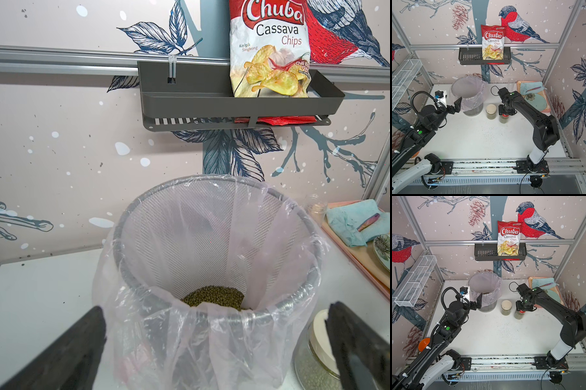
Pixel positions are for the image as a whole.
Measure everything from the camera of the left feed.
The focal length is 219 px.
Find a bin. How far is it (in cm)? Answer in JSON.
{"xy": [158, 237], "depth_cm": 33.7}
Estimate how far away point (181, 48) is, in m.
0.473
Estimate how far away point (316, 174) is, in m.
0.746
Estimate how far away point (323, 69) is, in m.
0.520
